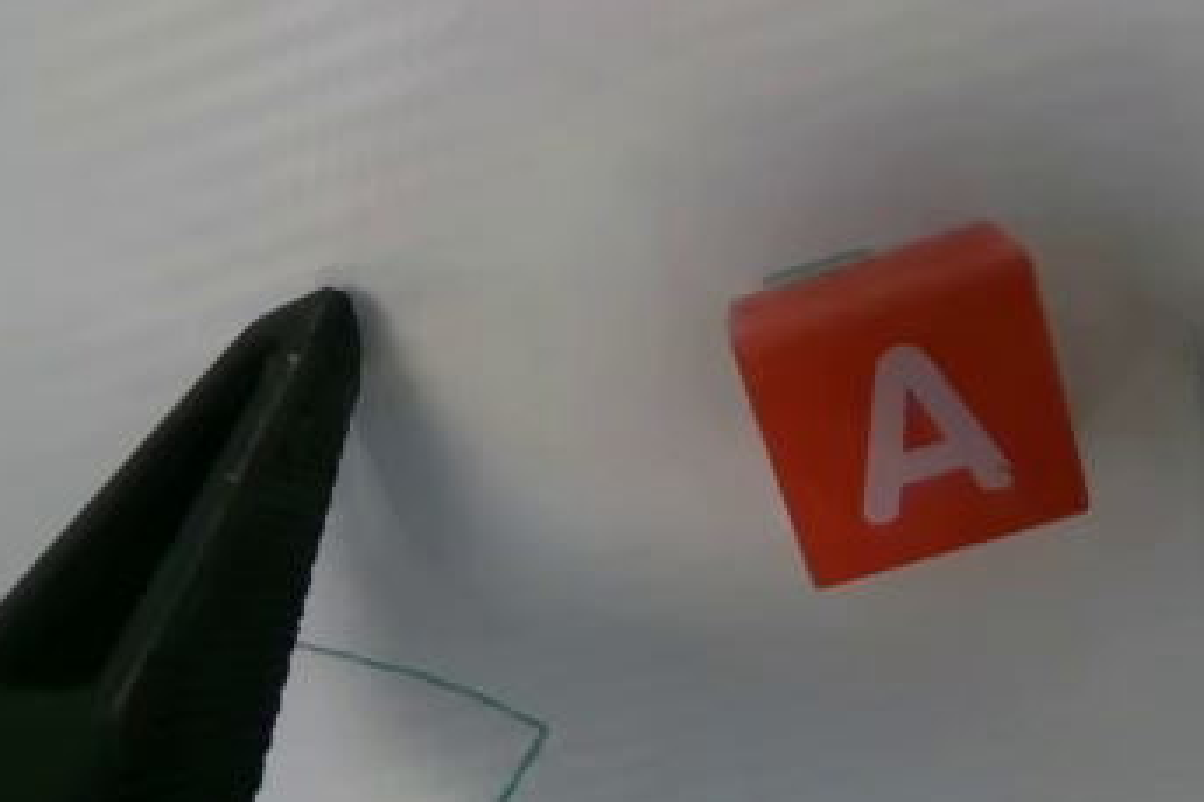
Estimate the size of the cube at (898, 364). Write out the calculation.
Real size ~ 3.0 cm
Opposite edges: (868, 257), (951, 547)
Size in pixels = sqrt((951 - 868)**2 + (547 - 257)**2) = 302 px
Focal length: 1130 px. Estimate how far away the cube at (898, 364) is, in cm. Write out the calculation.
Distance from the camera = focal length * real size / size in pixels = 1130 * 3.0 / 302 = 11.2 cm
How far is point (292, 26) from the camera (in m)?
0.113
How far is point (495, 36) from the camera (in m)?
0.113
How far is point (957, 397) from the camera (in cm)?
10.8
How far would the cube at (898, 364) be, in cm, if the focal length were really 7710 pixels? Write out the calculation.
Distance from the camera = focal length * real size / size in pixels = 7710 * 3.0 / 302 = 76.6 cm
